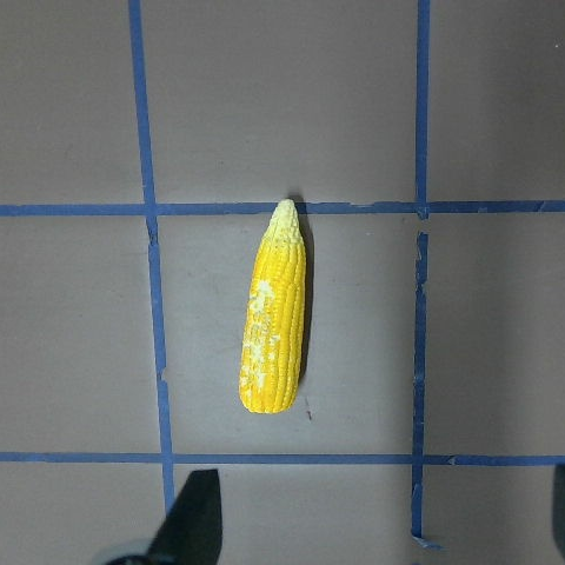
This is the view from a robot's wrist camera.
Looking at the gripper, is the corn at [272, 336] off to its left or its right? Confirmed: left.
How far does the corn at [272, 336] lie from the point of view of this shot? About 46.3 cm.
